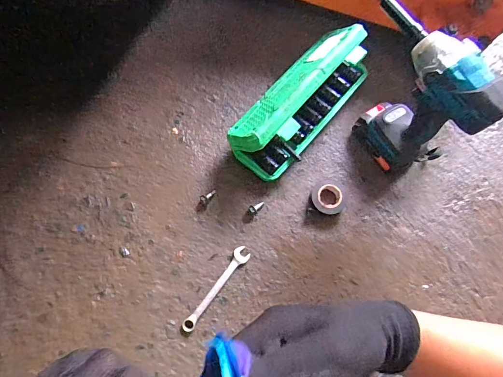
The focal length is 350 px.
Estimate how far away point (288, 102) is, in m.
0.525
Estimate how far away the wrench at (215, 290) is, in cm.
53.4
